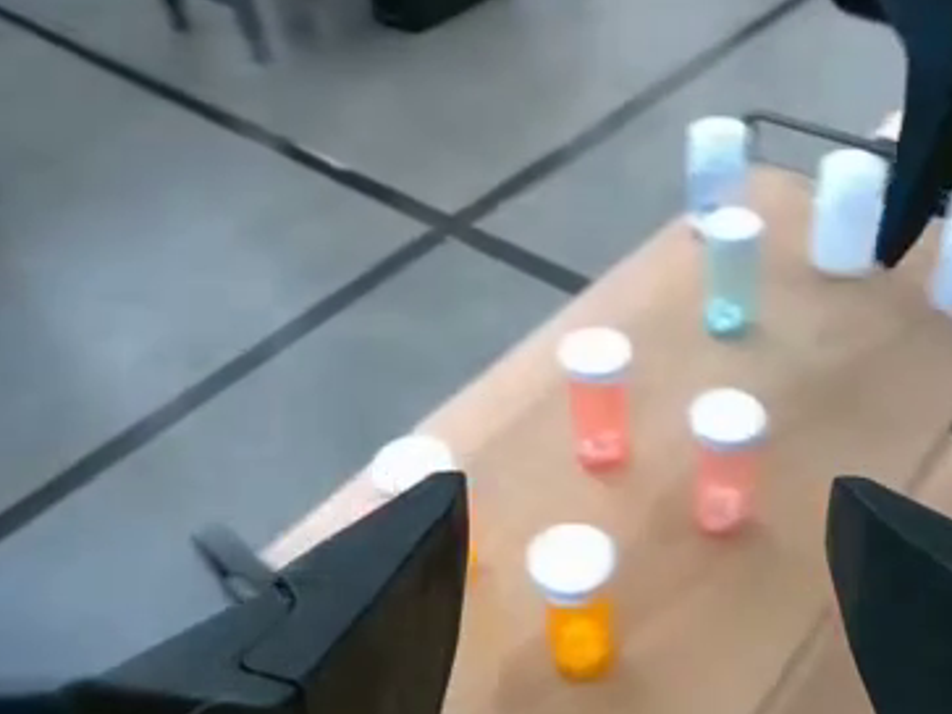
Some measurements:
Q1. I'm about to grab the white cap seen at x=567, y=557. How wide is it?
A1. Close to 1.1 in.

Q2. Can you tell me whether the pink bottle seen at x=725, y=416 or the white cap seen at x=567, y=557 is closer to the camera?
A2. The white cap is closer to the camera.

Q3. What's the straight distance from the white cap seen at x=567, y=557 over to the pink bottle seen at x=725, y=416?
A3. Roughly 3.2 in in a straight line.

